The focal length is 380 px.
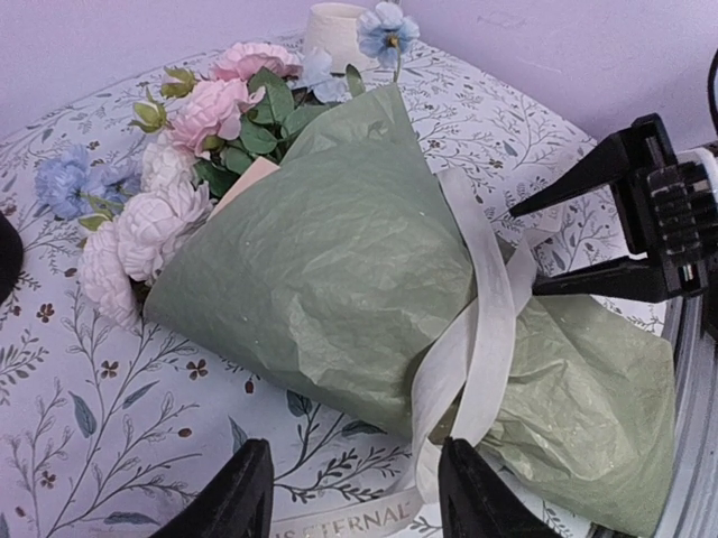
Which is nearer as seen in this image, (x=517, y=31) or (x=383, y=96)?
(x=383, y=96)

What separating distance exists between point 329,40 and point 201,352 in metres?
0.425

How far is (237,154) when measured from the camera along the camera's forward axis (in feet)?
0.802

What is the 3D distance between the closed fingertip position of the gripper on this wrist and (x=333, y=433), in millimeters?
127

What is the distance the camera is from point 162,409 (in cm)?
20.1

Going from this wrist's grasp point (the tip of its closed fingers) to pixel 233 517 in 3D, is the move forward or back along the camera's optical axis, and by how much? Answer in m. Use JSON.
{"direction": "back", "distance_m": 0.031}

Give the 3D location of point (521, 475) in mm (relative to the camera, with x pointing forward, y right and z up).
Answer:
(167, 87, -111)

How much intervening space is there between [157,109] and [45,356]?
0.685ft

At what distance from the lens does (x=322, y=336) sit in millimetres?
175

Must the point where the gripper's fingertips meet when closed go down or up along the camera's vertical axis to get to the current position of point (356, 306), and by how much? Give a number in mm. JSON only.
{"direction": "up", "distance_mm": 33}

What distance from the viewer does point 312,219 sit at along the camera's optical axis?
0.605ft

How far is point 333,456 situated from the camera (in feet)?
0.662

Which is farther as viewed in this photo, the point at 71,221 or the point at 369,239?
the point at 71,221

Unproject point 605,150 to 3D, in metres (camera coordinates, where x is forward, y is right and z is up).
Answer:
(0.164, 0.130, 0.059)

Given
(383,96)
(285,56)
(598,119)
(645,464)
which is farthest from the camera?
(598,119)

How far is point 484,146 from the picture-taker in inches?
16.92

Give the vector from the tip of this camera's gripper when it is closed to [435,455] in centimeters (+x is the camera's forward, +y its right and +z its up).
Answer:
(6.5, 3.7, -3.6)

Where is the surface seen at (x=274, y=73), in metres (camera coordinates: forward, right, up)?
(0.259, -0.061, 0.143)

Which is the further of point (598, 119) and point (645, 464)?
point (598, 119)

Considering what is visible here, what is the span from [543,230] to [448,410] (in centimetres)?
25.4

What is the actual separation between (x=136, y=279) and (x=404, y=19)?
0.314 m

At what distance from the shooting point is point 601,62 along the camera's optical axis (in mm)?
491

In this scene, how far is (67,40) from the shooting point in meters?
0.332

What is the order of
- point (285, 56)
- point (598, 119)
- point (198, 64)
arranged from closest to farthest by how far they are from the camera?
1. point (285, 56)
2. point (198, 64)
3. point (598, 119)

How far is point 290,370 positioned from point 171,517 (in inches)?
4.54

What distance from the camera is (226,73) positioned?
24.5cm

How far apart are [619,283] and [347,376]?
0.499ft
